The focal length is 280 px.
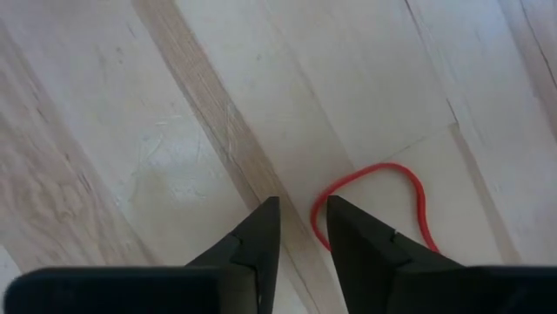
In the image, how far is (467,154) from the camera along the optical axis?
110mm

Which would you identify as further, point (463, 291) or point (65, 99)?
point (65, 99)

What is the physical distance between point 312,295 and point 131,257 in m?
0.072

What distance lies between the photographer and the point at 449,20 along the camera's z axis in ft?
0.342

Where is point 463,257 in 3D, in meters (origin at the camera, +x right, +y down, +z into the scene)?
(0.075, 0.040, 0.114)

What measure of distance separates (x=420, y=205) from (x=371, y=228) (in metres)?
0.045

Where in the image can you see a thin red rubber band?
(382, 196)

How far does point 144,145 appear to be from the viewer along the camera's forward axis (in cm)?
10.3

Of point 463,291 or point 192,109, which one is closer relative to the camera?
point 463,291

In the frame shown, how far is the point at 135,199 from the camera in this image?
4.14 inches

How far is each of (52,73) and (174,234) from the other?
72 millimetres

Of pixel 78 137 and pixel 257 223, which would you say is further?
pixel 78 137

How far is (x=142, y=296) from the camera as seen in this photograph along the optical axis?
3.5 centimetres

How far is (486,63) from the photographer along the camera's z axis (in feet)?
0.349

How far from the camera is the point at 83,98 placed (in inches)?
3.96

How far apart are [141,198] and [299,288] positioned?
7.0 cm

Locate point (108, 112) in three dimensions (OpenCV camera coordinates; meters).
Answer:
(-0.062, -0.017, 0.102)

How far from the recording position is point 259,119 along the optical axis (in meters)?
0.104
